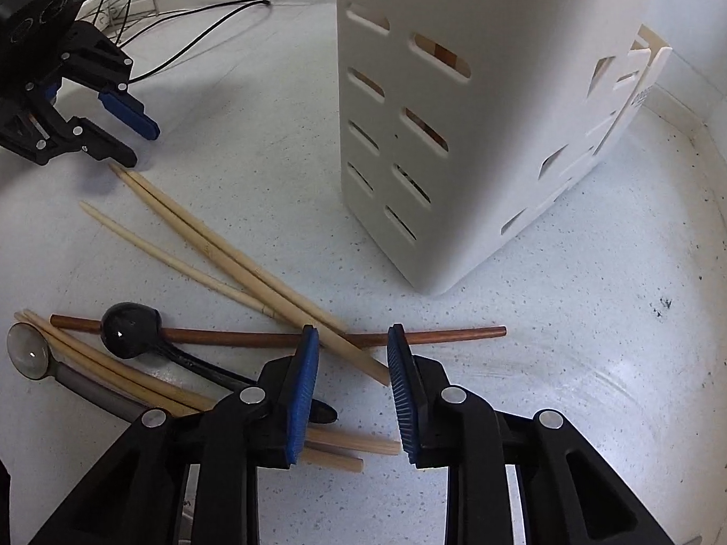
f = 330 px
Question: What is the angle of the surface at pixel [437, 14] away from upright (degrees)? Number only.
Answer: 1

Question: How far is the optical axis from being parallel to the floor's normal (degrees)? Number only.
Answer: 25

